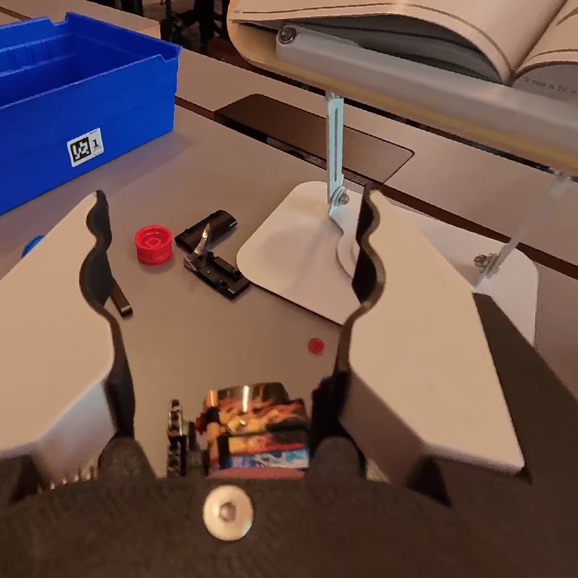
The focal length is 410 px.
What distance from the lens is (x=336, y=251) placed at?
14.63 inches

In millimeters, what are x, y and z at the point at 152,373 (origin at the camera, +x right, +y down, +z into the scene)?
(-93, 53, 275)

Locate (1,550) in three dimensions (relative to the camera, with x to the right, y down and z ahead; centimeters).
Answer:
(-3.2, 2.9, 4.7)

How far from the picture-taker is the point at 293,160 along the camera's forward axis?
0.47 meters

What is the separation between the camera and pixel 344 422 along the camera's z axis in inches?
3.26

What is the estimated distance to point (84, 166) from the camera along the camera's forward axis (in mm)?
398

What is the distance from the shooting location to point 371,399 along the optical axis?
0.07m

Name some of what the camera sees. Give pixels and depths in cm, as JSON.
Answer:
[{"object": "half-built model", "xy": [252, 429], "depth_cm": 19.7}, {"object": "booklet stand", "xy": [305, 248], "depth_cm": 37.0}]

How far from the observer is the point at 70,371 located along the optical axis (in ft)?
0.23

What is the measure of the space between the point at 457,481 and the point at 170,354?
24.6cm

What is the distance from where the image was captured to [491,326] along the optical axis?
0.292ft

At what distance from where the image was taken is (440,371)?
0.08 meters

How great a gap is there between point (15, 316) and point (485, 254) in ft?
1.27
